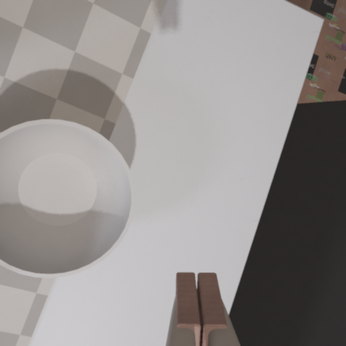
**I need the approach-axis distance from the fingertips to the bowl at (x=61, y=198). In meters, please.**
0.135 meters

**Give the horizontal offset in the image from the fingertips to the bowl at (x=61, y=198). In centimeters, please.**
Left: 9.9 centimeters

